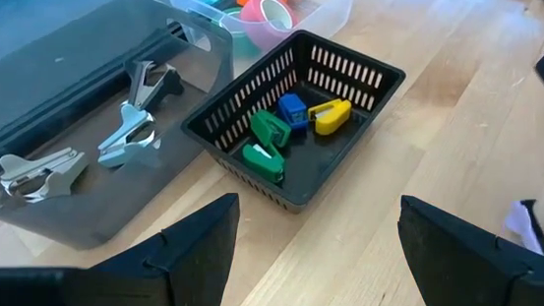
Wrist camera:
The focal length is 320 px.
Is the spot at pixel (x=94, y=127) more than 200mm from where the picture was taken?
yes

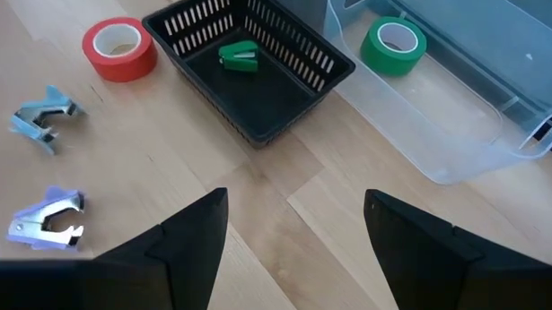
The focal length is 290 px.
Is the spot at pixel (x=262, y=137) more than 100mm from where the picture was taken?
yes

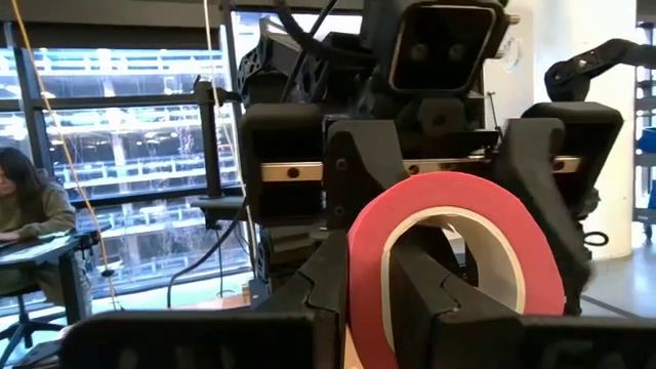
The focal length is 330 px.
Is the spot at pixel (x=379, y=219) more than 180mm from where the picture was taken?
no

